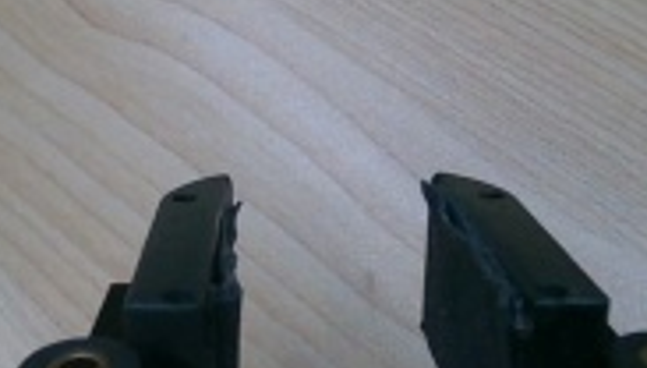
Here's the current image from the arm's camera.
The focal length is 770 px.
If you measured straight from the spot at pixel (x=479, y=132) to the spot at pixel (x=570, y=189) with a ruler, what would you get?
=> 0.022 meters
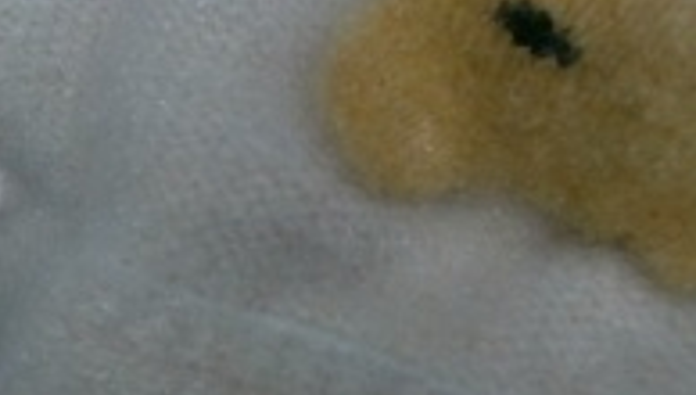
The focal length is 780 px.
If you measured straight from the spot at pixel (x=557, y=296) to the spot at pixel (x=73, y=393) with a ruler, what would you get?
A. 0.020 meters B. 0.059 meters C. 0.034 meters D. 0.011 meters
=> C. 0.034 meters
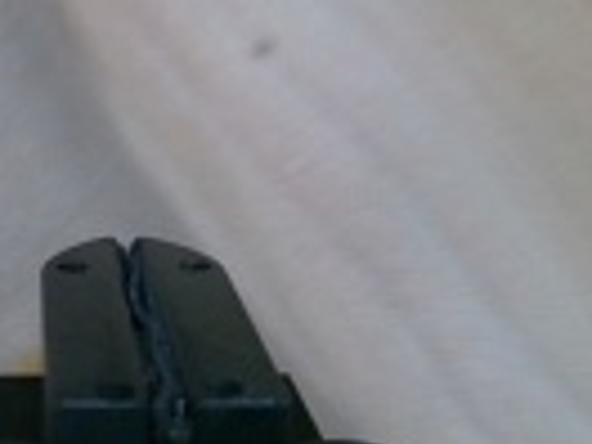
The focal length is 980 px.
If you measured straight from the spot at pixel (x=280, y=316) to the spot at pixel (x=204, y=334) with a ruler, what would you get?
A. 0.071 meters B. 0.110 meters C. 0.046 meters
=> A. 0.071 meters
